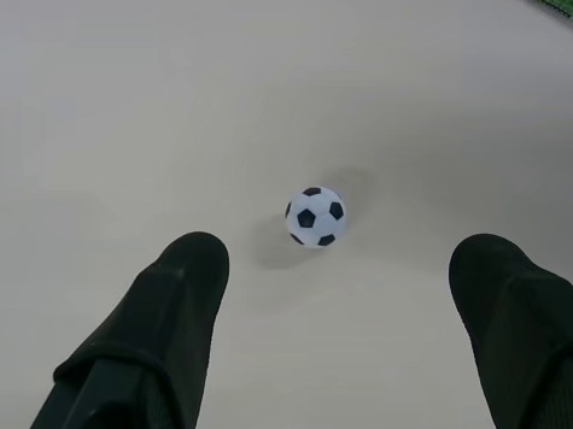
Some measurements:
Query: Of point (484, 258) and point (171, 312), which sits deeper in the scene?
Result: point (484, 258)
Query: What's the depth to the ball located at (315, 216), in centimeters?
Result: 18
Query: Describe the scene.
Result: A small toy soccer ball, white with black patches, rests on a plain pale surface. Two dark gripper fingers reach in from the bottom left and bottom right. A bit of something green shows at the top right corner.
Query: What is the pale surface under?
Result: The pale surface is directly under a small black-and-white soccer ball.
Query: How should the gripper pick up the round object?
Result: Center the fingers on either side of it and close gently so it doesn't roll away.
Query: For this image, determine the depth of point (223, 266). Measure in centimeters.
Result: 11
